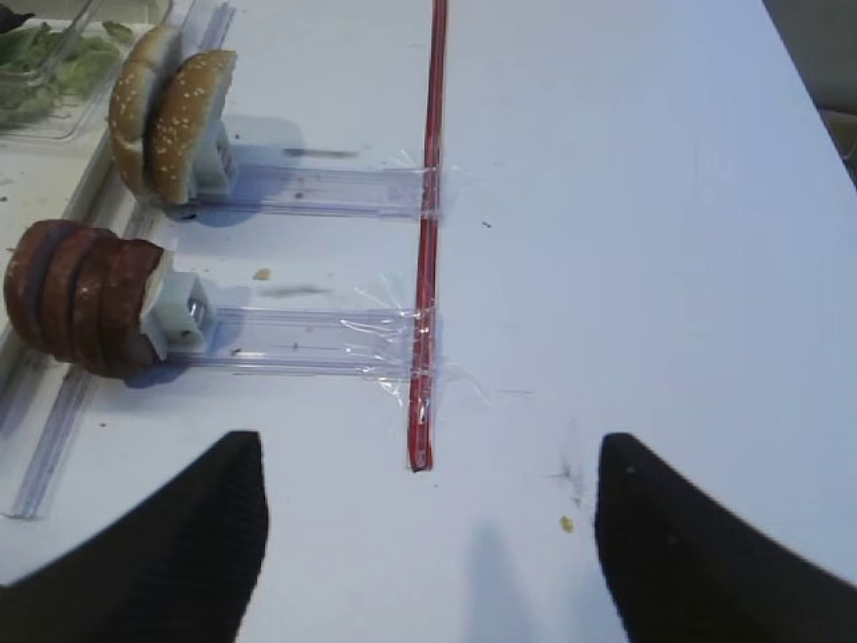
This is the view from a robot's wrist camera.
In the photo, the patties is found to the left of the gripper.
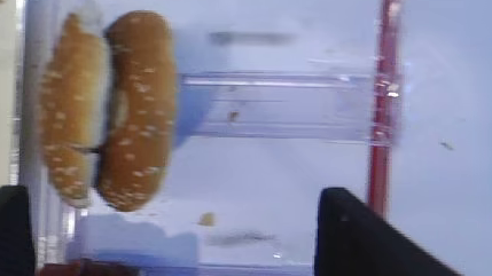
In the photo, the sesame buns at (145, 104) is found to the left of the gripper.
